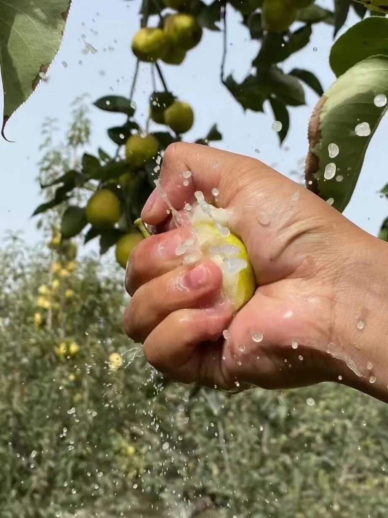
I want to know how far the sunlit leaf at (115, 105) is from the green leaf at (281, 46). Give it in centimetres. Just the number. 21.8
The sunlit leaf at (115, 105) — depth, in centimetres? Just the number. 99.2
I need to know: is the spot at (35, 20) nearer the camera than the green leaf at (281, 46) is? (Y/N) Y
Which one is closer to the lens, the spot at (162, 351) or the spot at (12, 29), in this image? spot at (12, 29)
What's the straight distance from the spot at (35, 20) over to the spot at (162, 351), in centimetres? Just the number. 29.3
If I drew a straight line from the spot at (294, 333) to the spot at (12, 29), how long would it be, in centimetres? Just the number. 32.4
